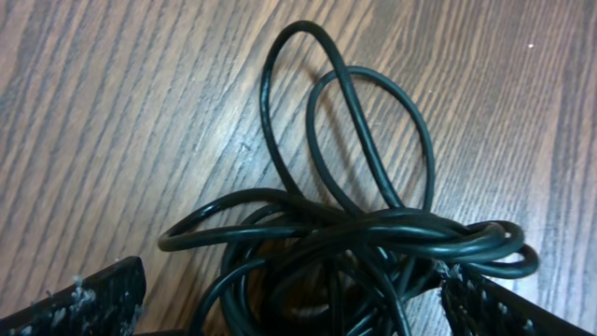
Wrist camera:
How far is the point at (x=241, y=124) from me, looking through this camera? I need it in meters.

Around 0.148 m.

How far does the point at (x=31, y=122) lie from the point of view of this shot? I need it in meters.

The camera is 0.142 m from the point at (x=31, y=122).

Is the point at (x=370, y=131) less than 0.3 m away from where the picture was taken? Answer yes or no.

yes

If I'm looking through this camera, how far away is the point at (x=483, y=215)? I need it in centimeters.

It's about 15.1 cm away.

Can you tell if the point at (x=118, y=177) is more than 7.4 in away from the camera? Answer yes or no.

no

